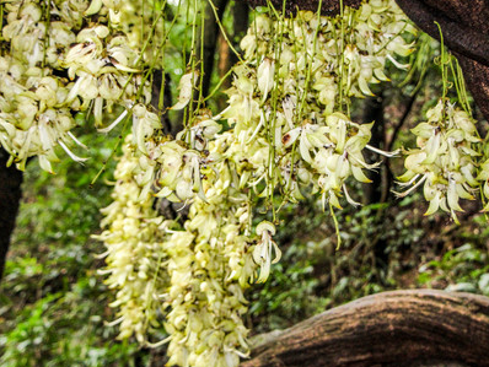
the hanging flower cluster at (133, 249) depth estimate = 84 cm
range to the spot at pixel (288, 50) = 50 cm
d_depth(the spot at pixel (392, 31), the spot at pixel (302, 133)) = 9 cm
